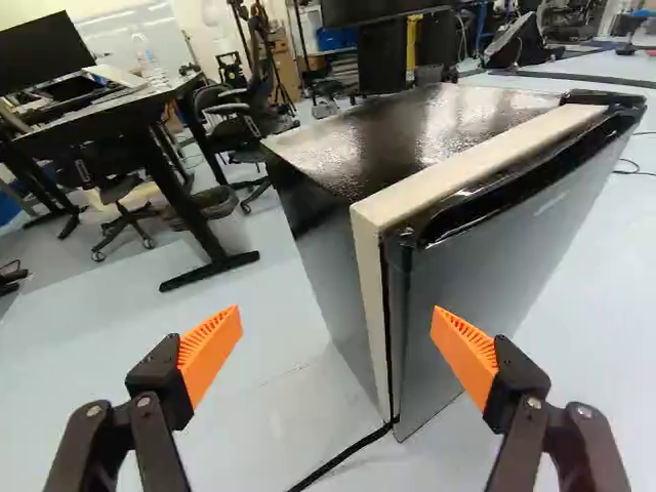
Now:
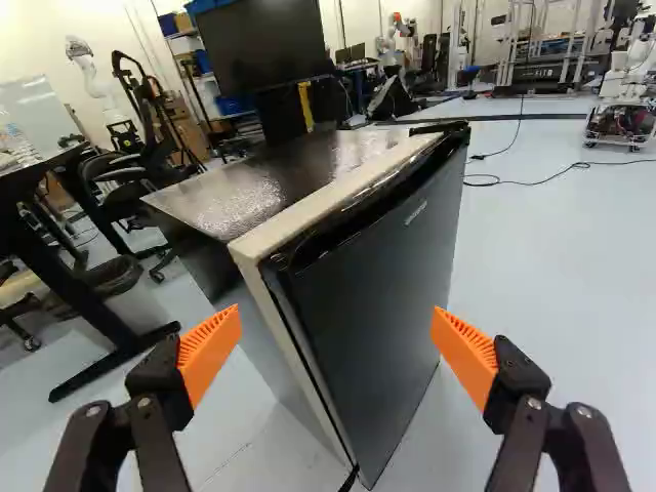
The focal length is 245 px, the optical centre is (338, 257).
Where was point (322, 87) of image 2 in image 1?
[435, 22]
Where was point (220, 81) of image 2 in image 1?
[325, 11]
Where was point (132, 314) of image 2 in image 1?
[226, 237]
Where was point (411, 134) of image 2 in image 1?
[562, 103]
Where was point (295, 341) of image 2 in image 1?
[386, 306]
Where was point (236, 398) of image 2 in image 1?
[297, 328]
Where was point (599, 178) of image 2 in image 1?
out of view
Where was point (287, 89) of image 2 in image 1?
[394, 23]
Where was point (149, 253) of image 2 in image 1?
[240, 186]
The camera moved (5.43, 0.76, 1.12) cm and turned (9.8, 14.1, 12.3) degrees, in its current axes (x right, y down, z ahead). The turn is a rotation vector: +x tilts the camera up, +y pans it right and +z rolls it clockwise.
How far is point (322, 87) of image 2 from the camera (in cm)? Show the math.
In image 1: (435, 22)
Lens distortion: too large to triangulate
Depth by eye ≈ 392.8 cm
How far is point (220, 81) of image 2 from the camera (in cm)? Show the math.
In image 1: (325, 11)
Lens distortion: too large to triangulate
Depth by eye ≈ 338.4 cm
